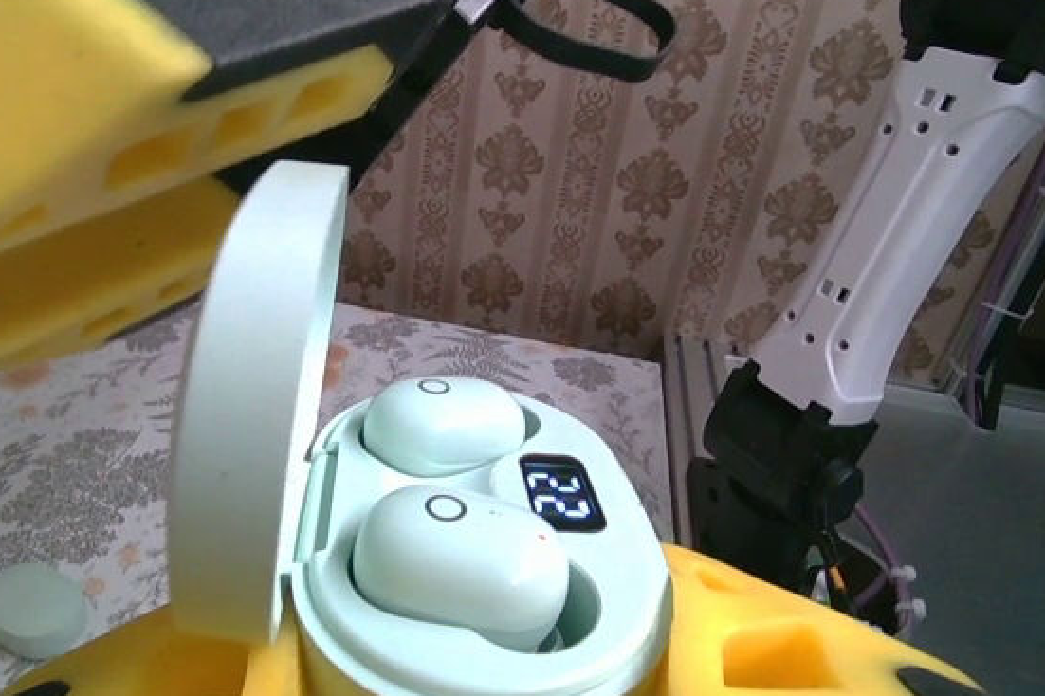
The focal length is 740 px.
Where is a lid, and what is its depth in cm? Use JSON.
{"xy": [258, 349], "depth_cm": 5.6}
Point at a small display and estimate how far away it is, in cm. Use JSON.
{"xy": [562, 495], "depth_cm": 8.6}
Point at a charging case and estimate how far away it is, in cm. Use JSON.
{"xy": [272, 501], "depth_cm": 5.9}
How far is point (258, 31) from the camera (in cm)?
7.2
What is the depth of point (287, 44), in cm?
7.3
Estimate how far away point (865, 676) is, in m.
0.061
